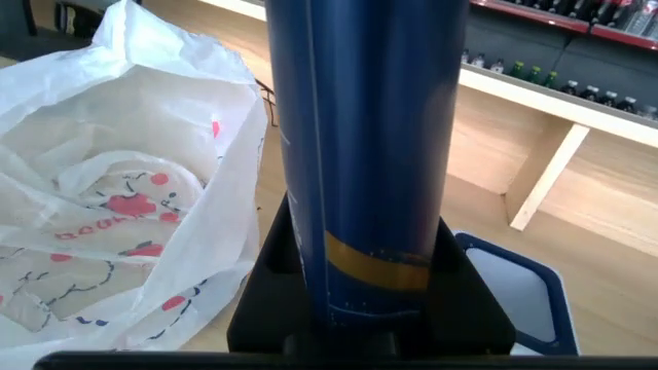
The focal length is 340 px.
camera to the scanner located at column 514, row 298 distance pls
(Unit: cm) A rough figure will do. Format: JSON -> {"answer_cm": 23}
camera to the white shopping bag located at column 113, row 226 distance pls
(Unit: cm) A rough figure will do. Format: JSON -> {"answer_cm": 28}
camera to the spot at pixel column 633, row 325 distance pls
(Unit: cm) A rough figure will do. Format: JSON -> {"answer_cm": 34}
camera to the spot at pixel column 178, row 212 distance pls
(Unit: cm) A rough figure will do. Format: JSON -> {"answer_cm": 31}
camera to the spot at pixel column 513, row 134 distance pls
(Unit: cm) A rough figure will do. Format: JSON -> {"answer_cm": 49}
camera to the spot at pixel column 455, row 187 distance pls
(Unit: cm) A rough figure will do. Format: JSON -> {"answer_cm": 52}
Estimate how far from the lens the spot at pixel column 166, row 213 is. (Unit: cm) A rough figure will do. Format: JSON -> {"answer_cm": 30}
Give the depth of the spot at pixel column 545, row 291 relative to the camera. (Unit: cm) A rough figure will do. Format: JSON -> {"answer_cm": 24}
